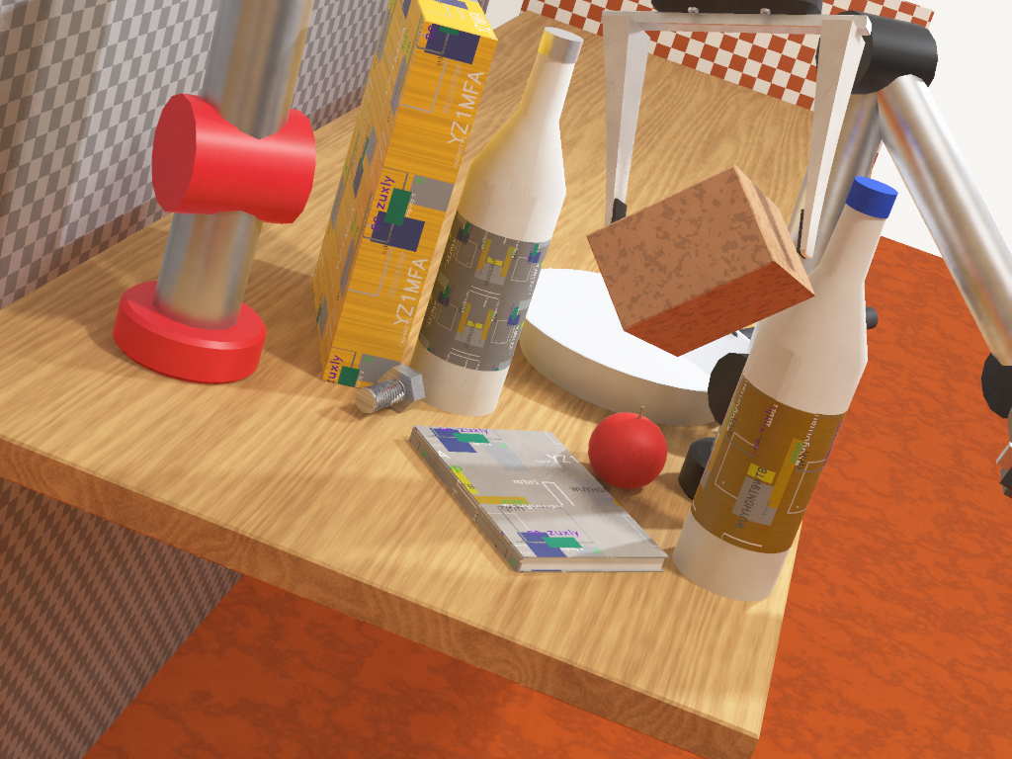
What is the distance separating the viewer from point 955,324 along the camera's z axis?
5199mm

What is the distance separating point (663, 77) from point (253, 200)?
5.307 ft

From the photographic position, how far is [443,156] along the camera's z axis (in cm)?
131.0

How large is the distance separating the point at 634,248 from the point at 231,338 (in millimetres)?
585

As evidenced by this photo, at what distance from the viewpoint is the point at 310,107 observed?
2181mm

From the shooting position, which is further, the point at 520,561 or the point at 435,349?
the point at 435,349

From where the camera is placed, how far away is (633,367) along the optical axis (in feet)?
5.214

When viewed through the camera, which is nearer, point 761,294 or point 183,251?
point 761,294

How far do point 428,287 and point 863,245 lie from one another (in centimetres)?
55.3

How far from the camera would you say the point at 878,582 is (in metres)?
3.442

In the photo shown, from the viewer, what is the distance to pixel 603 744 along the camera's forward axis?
264.5 cm

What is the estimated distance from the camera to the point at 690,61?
2.921m

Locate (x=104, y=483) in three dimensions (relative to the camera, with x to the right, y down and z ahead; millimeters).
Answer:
(-257, 67, 1142)

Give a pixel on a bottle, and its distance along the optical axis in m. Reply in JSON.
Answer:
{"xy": [785, 416], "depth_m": 1.193}

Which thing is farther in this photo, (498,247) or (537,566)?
(498,247)

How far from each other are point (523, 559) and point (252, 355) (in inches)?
10.98

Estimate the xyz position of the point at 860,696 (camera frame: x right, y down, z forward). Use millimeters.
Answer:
(598, 535, 3012)

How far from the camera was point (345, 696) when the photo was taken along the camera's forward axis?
8.399 feet
